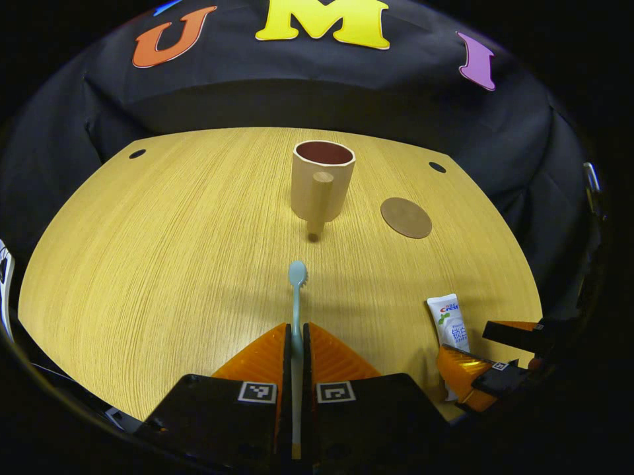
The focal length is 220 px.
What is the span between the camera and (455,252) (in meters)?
0.27

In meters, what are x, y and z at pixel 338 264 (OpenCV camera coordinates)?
(0.024, 0.035, 0.235)

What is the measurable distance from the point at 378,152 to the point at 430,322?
1.383ft

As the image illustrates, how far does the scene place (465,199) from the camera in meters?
0.38

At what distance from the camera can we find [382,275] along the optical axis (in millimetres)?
232

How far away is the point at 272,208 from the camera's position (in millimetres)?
281

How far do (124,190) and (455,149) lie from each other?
0.90 m

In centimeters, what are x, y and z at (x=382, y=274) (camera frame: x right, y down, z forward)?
(7.6, 4.8, 23.3)

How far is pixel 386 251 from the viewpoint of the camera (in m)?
0.26

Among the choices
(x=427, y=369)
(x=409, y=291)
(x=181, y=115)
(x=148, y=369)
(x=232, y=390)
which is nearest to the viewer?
(x=232, y=390)

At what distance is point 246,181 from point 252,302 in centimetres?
22.1

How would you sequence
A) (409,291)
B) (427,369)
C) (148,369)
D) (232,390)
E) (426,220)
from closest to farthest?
(232,390) → (148,369) → (427,369) → (409,291) → (426,220)

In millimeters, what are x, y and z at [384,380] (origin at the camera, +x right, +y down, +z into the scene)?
(31, 69, 68)

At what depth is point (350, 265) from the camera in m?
0.24

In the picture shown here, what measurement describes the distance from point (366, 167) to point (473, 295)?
31.9 centimetres

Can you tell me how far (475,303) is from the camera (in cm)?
21.7

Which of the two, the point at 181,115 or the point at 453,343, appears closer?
the point at 453,343

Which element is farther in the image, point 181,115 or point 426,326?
point 181,115

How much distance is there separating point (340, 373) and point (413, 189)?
373 mm

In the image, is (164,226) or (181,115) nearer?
(164,226)

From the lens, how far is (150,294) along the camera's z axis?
0.17m

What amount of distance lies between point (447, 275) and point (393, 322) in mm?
116

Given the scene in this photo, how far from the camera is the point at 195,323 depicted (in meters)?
0.17
